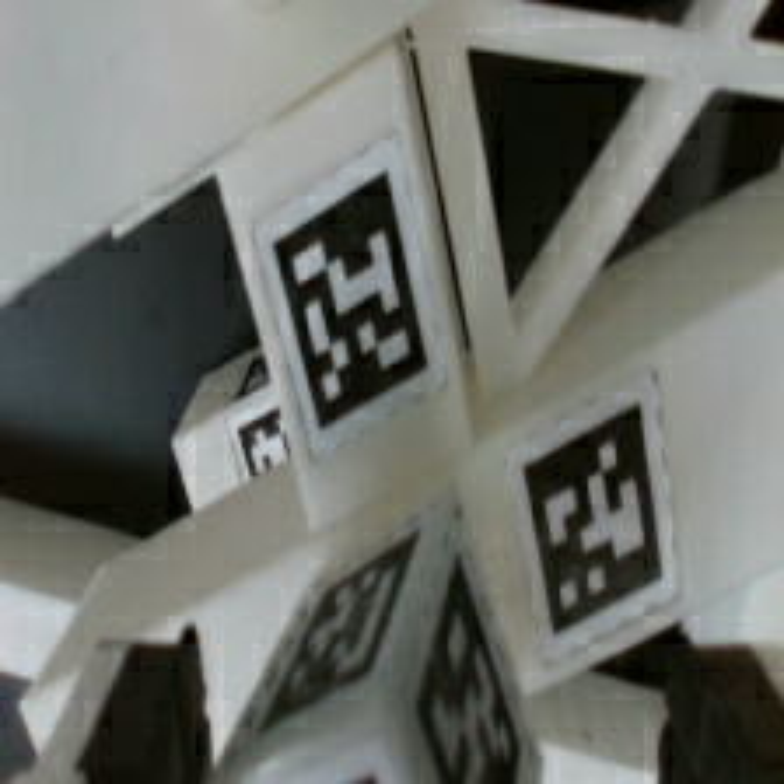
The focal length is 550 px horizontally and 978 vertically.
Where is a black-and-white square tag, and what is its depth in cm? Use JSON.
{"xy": [344, 260], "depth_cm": 9.0}
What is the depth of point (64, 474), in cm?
21.0
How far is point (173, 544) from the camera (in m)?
0.12
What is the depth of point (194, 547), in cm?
11.4
